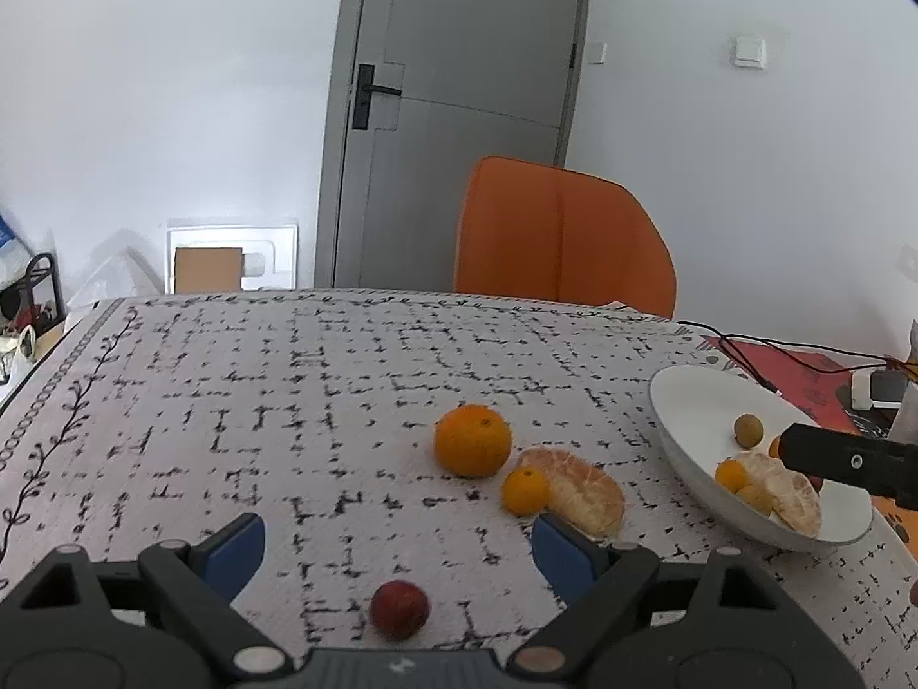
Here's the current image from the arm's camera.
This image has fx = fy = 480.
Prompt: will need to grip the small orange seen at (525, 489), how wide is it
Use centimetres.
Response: 2.5 cm.

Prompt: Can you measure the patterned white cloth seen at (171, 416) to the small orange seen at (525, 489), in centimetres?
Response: 21.0 cm.

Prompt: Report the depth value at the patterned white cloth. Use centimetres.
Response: 27.1 cm.

